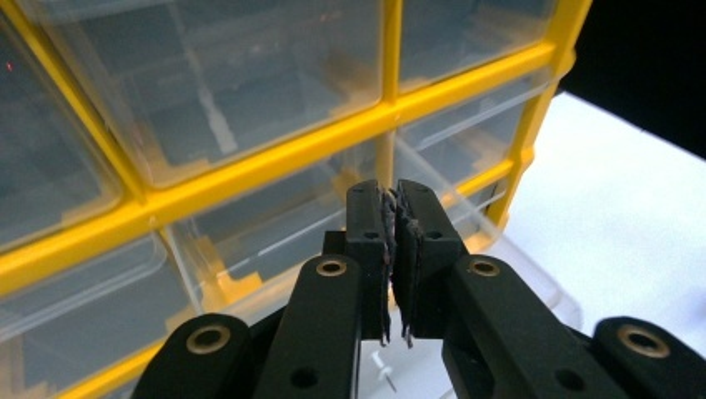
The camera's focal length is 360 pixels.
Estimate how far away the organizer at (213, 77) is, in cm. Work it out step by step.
True size ≈ 11.6 cm
Opposite edges: (89, 93), (378, 93)
Size in the image = 378 - 89 = 289 px
Depth = focal length · true size / size in the image = 360 · 11.6 / 289 = 14.4 cm
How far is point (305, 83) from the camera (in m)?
0.155
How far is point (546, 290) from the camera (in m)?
0.128
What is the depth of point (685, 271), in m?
0.348
